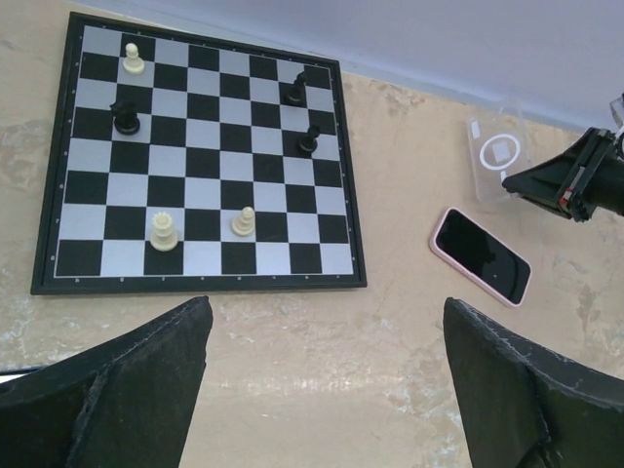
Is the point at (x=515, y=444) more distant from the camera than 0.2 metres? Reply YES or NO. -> NO
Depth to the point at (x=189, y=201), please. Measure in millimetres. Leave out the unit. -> 444
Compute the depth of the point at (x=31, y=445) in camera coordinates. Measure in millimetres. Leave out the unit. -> 67
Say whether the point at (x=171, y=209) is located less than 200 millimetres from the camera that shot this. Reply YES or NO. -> NO
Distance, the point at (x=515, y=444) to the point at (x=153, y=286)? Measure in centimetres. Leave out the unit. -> 37.5
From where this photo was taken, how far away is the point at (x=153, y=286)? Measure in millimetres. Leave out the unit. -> 406
